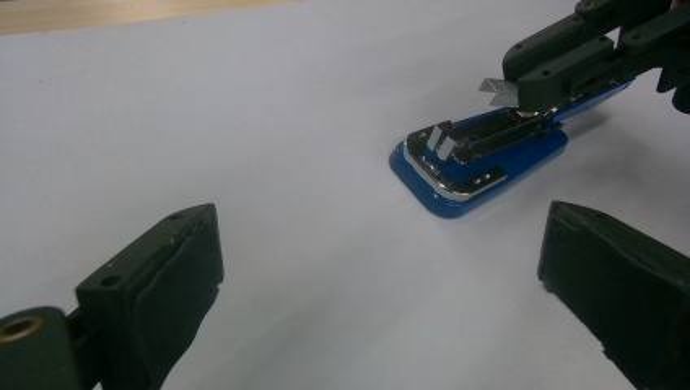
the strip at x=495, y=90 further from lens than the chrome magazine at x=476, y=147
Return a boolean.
false
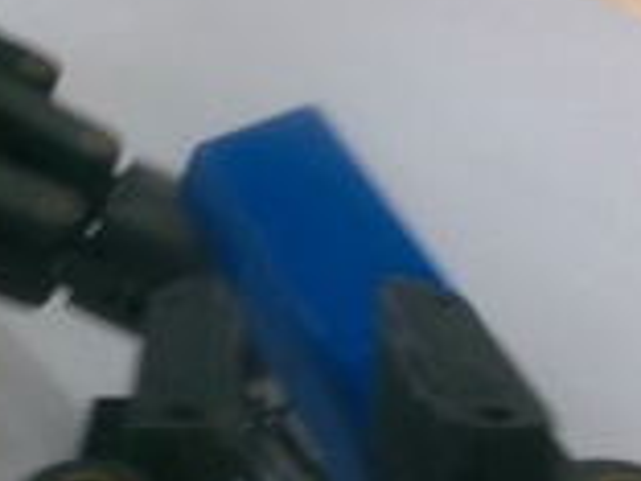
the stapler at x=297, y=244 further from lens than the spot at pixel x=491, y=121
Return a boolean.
false
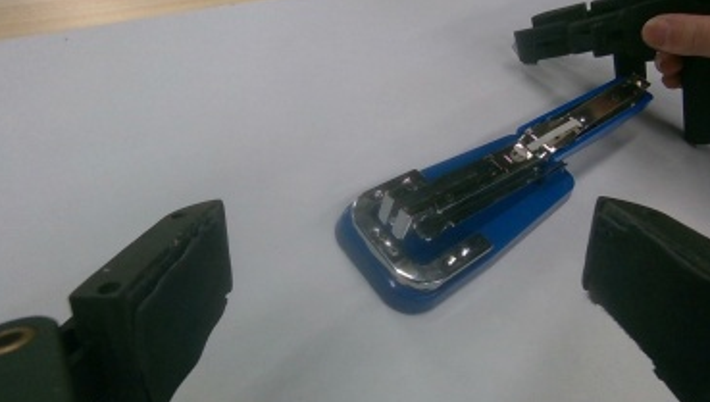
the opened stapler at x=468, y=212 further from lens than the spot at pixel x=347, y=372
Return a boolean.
true
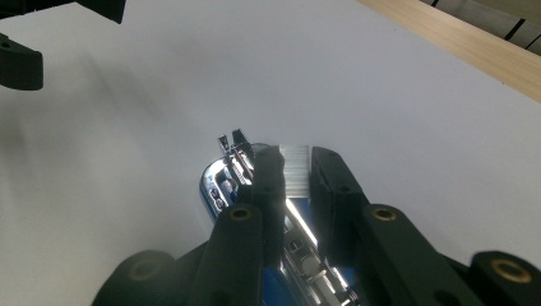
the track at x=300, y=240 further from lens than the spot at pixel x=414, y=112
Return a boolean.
false
